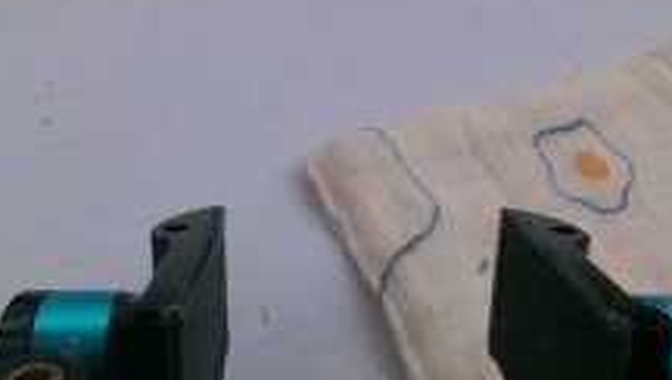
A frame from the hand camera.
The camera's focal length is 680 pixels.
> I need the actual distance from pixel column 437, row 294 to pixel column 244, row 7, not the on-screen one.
The distance separating pixel column 437, row 294 and pixel column 244, row 7 is roughly 10.2 cm.
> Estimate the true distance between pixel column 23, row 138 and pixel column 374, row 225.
The distance from pixel column 23, row 138 to pixel column 374, row 225 is 8.4 cm.
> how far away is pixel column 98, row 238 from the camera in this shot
The estimated depth of pixel column 98, row 238 from the camera is 14.1 cm.
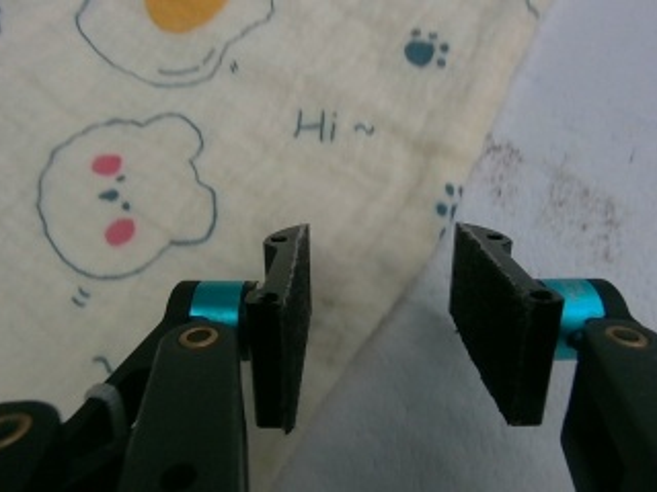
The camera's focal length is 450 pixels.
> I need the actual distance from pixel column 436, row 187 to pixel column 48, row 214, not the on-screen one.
The distance separating pixel column 436, row 187 and pixel column 48, row 214 is roughly 11.0 cm.
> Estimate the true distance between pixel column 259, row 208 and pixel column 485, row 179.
The distance from pixel column 259, row 208 to pixel column 485, row 179 is 6.5 cm.
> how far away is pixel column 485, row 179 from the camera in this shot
The estimated depth of pixel column 485, row 179 from the camera is 12.8 cm.
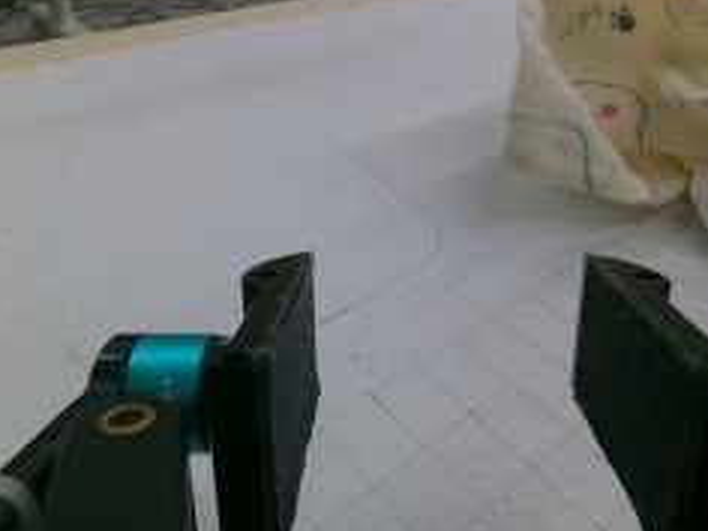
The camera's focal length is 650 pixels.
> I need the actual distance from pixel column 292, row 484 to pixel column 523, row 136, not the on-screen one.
The distance separating pixel column 292, row 484 and pixel column 523, row 136 is roughly 20.8 cm.
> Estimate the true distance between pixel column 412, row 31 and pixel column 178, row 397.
The distance from pixel column 412, row 31 to pixel column 178, row 397 is 39.7 cm.
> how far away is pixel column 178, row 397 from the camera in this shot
The estimated depth of pixel column 178, row 397 from the camera is 7.8 cm.
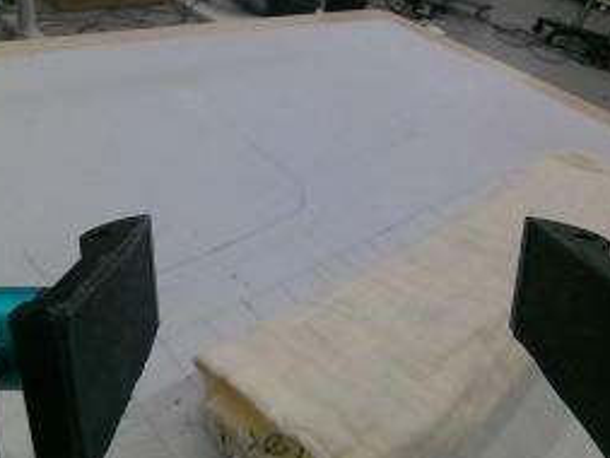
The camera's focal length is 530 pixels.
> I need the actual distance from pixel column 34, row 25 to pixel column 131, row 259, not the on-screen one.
The distance separating pixel column 34, row 25 and pixel column 131, row 259 is roughly 198.8 cm.
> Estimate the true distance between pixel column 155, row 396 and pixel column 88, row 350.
The distance from pixel column 155, row 396 to pixel column 88, row 350 is 11.5 cm.
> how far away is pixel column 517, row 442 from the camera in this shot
The estimated depth of pixel column 517, row 442 from the camera is 19.4 cm.
